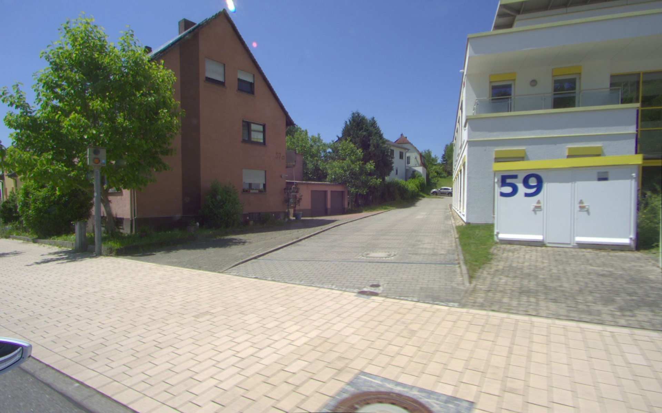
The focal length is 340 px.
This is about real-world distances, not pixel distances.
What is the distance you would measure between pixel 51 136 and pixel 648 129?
2353 centimetres

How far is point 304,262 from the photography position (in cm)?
812

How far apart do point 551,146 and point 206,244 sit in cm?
1353

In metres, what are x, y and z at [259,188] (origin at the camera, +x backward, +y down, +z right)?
(-20.30, -1.38, -4.29)

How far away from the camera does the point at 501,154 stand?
13.5 metres

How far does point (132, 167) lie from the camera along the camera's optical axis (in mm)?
12339

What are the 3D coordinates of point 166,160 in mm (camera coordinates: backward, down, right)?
(-15919, -2348, -7783)

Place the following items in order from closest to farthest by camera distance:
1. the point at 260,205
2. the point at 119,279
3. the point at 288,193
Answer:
1. the point at 119,279
2. the point at 260,205
3. the point at 288,193

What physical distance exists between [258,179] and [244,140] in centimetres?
226

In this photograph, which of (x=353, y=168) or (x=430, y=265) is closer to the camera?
(x=430, y=265)

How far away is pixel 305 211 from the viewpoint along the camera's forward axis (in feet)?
91.6

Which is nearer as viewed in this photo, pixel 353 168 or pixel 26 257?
pixel 26 257

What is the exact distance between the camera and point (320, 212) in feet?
97.6

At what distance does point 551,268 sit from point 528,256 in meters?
1.19

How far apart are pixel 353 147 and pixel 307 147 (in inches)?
294

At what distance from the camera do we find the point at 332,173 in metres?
31.2

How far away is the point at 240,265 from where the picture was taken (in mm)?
7970

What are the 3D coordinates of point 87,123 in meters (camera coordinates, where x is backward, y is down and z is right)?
(-10.67, -2.73, -7.70)

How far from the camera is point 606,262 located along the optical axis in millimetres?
6740

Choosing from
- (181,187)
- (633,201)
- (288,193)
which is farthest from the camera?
(288,193)

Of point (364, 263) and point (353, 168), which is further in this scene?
point (353, 168)

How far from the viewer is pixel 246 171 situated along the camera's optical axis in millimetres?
19607

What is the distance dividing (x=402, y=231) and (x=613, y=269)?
288 inches
